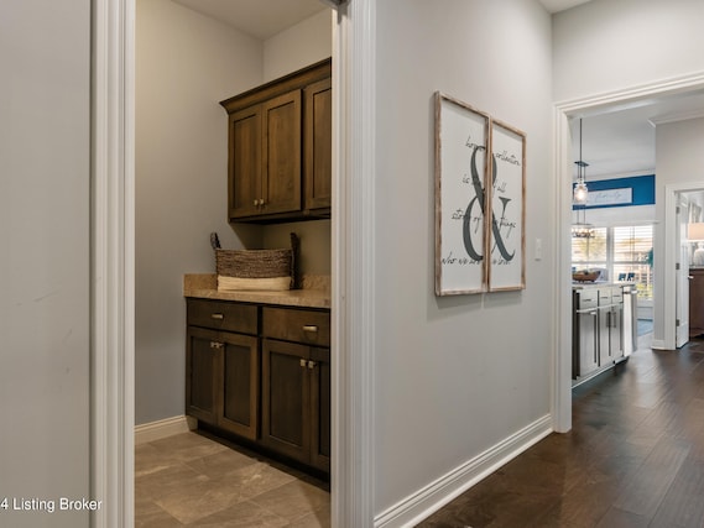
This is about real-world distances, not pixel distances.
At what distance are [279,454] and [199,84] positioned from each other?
240 centimetres

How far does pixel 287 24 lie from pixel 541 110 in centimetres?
180

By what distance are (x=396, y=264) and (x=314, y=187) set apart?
3.43 feet

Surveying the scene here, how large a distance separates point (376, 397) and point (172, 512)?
107cm

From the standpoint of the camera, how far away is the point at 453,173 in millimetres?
2185

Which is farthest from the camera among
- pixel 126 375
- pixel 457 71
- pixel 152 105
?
pixel 152 105

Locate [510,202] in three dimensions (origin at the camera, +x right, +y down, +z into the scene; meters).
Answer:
(0.87, -0.34, 2.60)

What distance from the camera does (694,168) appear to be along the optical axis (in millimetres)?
5729

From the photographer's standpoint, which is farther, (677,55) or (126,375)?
(677,55)

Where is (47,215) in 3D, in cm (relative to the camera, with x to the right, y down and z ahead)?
(-63, -10, 99)

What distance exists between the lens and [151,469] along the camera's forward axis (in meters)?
2.51

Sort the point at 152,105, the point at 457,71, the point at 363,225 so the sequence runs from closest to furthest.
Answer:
the point at 363,225, the point at 457,71, the point at 152,105

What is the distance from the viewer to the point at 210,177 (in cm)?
328

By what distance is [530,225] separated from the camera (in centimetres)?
280

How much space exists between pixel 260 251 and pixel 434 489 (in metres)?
1.71

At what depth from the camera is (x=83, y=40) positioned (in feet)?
3.40

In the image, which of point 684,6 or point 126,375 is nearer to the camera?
point 126,375

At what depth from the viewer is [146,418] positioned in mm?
2913

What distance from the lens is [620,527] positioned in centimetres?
192

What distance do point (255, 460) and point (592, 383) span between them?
3214 mm

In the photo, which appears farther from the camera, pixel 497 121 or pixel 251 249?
pixel 251 249

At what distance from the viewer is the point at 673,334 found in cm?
595

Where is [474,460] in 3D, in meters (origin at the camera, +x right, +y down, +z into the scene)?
(0.61, 0.97, 2.35)
